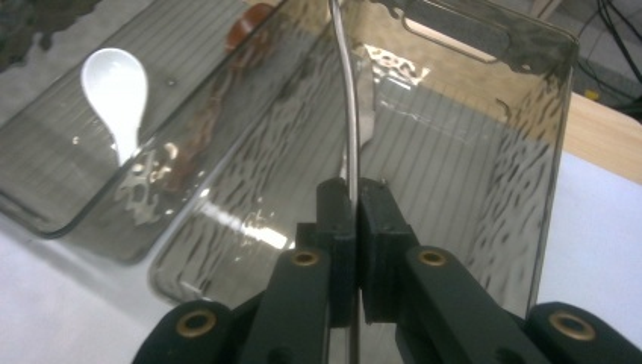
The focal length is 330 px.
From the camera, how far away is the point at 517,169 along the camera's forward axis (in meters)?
0.22

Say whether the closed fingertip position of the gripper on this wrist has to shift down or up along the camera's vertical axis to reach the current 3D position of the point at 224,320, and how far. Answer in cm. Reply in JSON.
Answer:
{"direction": "down", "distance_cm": 1.7}

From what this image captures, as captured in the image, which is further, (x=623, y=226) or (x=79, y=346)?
(x=623, y=226)

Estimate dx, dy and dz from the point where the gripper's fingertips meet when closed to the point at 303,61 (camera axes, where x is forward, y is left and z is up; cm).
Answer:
(8.0, 1.9, 7.7)

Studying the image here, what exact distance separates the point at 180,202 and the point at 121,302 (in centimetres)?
6.9

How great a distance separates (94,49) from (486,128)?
1.096ft

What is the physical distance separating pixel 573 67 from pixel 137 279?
12.14 inches

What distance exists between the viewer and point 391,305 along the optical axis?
7.7cm

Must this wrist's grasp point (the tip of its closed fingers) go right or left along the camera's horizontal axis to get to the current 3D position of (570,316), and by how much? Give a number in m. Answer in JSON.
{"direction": "right", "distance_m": 0.034}

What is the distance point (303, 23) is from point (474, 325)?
249mm

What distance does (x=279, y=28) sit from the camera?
21.9 cm

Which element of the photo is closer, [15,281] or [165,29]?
[15,281]

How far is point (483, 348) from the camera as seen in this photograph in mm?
48

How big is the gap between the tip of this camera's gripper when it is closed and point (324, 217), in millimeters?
31

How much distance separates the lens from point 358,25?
285 millimetres

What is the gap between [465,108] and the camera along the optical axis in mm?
283

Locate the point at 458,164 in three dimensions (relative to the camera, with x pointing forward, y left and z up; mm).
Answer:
(259, -108, 14)

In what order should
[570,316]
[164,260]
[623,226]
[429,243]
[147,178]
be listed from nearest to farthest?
[570,316], [164,260], [147,178], [429,243], [623,226]

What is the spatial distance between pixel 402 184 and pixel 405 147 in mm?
32

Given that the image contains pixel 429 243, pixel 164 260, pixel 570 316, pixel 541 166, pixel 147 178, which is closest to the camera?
pixel 570 316

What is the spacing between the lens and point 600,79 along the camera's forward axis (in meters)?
1.27

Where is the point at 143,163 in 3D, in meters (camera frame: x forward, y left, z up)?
(0.162, 0.088, 0.010)

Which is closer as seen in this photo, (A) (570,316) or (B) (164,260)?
(A) (570,316)

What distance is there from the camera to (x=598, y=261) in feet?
0.78

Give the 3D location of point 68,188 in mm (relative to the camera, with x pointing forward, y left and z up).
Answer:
(223, 172, -4)

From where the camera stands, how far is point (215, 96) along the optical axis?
7.55 inches

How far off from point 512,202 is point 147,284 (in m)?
0.23
